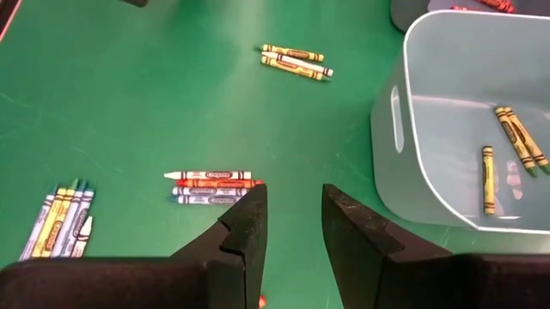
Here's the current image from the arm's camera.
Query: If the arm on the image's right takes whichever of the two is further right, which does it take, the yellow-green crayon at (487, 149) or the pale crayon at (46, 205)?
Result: the yellow-green crayon
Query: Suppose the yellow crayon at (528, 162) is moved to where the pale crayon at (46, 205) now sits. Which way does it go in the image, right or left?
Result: left
